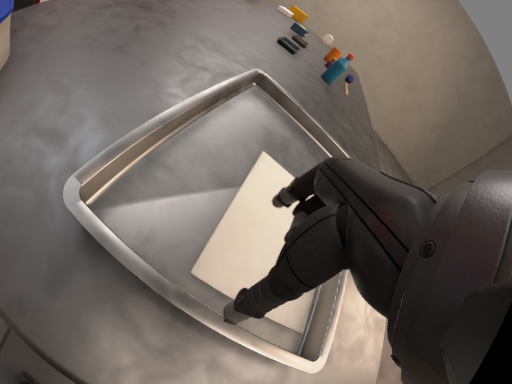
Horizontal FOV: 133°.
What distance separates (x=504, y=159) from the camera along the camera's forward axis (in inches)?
101.34

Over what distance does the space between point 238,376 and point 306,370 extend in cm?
7.2

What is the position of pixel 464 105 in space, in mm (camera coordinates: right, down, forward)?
(4312, -1789, 2864)

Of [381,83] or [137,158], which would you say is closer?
[137,158]

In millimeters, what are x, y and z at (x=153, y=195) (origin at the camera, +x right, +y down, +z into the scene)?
(-107, 4, 215)

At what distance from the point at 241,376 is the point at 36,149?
32.9 centimetres

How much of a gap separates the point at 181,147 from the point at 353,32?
14.489ft

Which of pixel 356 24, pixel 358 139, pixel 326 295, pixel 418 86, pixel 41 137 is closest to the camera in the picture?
pixel 41 137

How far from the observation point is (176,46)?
0.371m

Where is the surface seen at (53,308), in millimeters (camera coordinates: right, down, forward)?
(-172, 99, 112)

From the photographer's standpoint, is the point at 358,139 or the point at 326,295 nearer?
the point at 326,295

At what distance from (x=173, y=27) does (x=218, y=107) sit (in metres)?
0.299

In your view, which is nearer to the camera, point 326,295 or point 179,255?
point 179,255

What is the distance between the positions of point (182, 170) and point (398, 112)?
486.6cm

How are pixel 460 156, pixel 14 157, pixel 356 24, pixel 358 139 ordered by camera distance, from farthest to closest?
1. pixel 460 156
2. pixel 356 24
3. pixel 358 139
4. pixel 14 157

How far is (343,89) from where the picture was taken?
98.8 centimetres

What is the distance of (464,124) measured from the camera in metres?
3.095

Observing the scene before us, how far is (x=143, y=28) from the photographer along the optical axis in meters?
0.342

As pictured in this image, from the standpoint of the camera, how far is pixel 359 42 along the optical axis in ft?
10.266

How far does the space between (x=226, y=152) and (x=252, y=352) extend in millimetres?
256

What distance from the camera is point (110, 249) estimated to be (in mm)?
140

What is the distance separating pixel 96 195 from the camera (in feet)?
0.577

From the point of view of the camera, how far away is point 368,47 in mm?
3124
